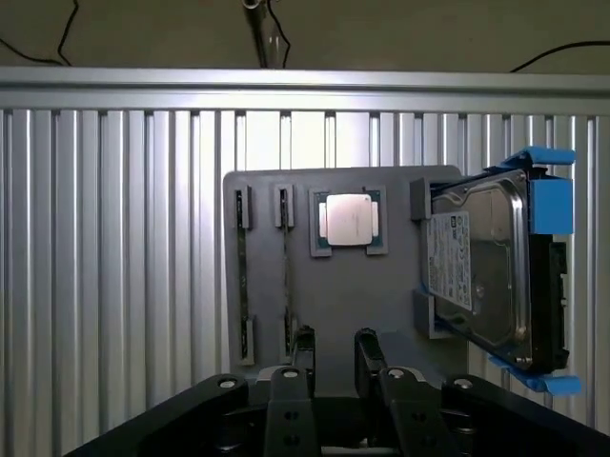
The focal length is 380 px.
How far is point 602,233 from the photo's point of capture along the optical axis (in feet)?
1.116

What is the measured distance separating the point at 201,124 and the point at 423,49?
1.046 m

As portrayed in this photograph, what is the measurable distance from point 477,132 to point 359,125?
0.107 m

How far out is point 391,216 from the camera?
324 millimetres

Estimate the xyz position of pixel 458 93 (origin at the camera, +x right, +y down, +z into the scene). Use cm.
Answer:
(13.9, -12.5, 33.6)

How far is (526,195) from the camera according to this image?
0.178 meters

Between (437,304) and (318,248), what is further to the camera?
(318,248)

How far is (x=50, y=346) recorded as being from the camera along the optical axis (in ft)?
1.049

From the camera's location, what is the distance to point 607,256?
1.116 feet

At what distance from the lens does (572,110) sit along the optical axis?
0.338 metres

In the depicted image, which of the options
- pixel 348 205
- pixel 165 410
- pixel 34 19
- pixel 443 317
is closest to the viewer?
pixel 165 410

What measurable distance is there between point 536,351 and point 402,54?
3.774 feet

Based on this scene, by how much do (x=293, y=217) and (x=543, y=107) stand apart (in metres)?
0.251

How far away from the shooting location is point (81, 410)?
0.320 metres

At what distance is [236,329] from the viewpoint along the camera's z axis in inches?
12.57

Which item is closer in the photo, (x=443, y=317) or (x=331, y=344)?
(x=443, y=317)

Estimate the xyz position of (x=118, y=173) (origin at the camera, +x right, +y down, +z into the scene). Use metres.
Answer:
(-0.161, -0.051, 0.324)

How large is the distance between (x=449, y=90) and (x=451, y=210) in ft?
0.470

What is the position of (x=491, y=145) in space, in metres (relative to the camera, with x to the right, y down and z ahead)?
(0.169, -0.079, 0.336)

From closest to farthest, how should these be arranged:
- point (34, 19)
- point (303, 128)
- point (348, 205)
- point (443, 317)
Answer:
point (443, 317) → point (348, 205) → point (303, 128) → point (34, 19)

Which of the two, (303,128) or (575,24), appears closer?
(303,128)

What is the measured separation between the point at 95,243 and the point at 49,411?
5.92 inches

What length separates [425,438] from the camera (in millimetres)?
74
